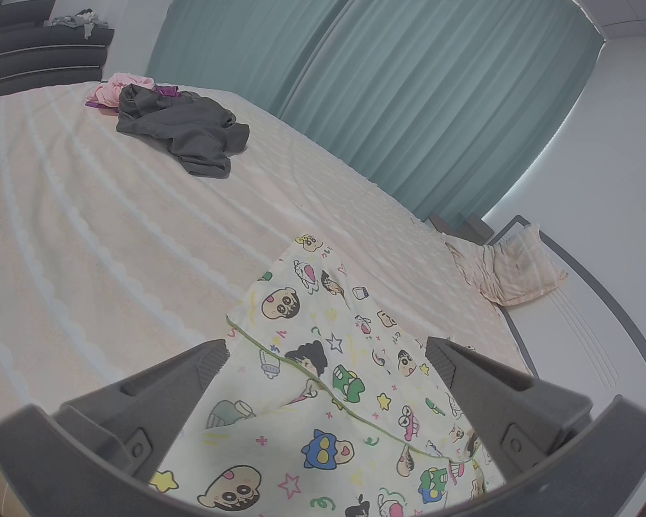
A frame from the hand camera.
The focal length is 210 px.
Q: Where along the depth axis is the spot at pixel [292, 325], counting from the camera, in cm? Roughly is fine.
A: 25cm
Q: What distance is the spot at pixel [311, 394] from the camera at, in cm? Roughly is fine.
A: 20cm
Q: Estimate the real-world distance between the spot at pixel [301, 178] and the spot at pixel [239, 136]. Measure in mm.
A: 216mm
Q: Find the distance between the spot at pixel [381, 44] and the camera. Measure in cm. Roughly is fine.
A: 92cm
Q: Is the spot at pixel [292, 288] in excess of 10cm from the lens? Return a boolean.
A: true
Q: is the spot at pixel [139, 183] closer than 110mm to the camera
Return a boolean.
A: false
